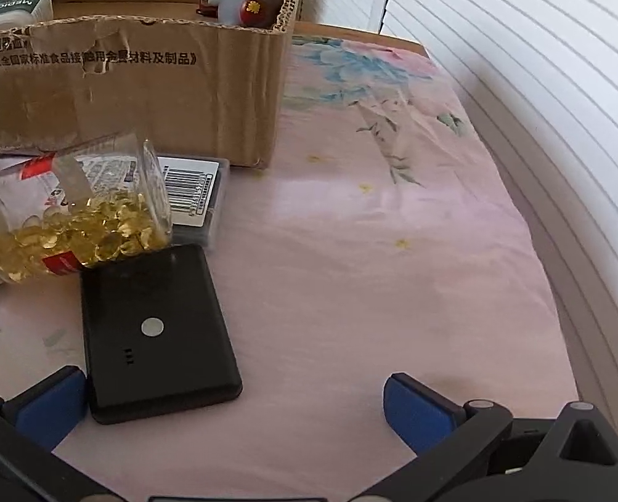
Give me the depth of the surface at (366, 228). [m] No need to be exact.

0.21 meters

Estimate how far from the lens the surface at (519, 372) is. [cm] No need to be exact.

17 centimeters

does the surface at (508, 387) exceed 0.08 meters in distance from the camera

yes

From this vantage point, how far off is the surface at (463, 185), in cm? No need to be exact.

25 centimeters

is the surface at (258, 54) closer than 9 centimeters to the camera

no

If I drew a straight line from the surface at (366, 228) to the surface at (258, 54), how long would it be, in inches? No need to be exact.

4 inches

